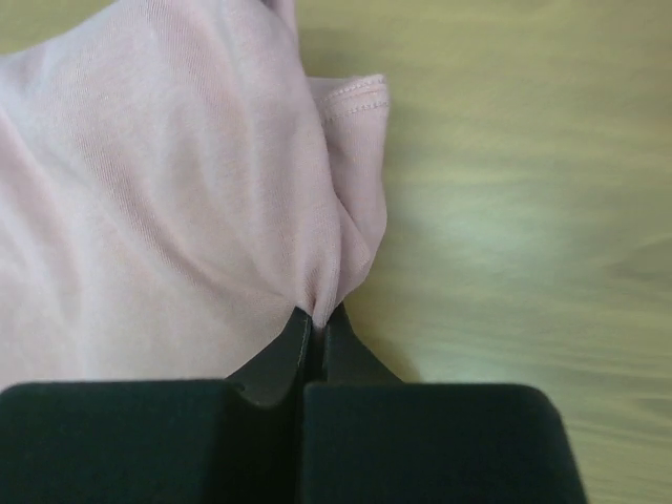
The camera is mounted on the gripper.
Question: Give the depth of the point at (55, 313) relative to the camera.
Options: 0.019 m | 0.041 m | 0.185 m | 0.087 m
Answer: 0.185 m

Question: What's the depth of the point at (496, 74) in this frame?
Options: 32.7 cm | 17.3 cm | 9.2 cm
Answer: 17.3 cm

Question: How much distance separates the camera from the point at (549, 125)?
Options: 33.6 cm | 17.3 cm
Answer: 17.3 cm

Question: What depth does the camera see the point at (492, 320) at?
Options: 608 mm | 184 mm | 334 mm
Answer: 184 mm

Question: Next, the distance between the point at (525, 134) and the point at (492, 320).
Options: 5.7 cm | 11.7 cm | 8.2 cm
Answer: 8.2 cm

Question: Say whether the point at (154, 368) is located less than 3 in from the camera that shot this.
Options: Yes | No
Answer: No

